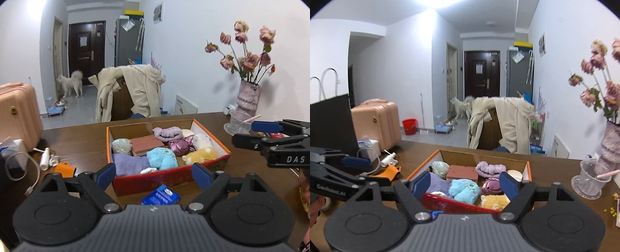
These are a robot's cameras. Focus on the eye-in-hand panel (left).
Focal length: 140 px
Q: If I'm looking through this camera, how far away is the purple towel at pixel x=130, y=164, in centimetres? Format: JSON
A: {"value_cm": 35.2}
